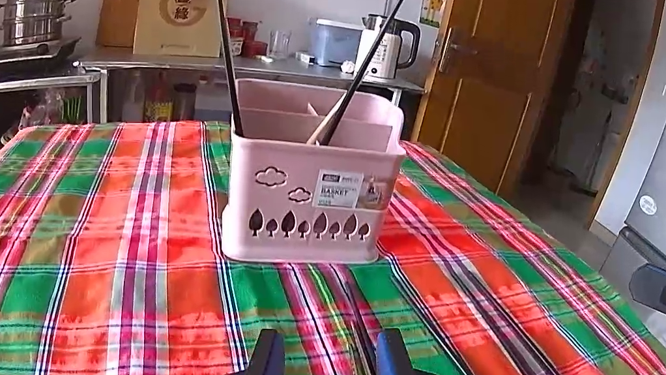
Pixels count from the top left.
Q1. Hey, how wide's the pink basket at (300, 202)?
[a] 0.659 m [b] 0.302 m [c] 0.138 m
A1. c

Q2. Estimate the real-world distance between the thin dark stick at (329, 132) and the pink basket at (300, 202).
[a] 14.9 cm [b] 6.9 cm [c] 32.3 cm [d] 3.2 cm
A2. b

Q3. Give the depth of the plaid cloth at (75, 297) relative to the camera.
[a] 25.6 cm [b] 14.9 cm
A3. a

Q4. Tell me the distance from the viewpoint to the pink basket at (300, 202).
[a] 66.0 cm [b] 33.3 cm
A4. b

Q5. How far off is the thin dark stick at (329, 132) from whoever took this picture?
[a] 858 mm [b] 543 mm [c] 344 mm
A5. c

